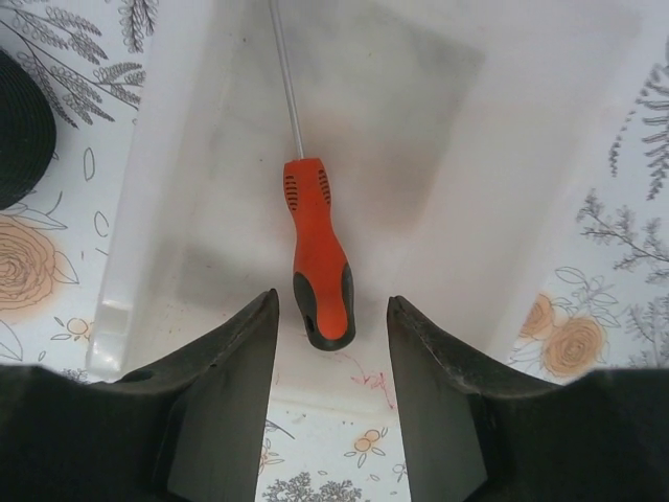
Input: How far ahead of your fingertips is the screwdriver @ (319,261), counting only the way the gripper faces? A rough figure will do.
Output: 0.02 m.
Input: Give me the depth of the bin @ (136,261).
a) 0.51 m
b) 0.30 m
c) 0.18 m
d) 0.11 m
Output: c
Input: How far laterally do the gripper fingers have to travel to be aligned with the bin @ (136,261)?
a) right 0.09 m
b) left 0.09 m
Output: b
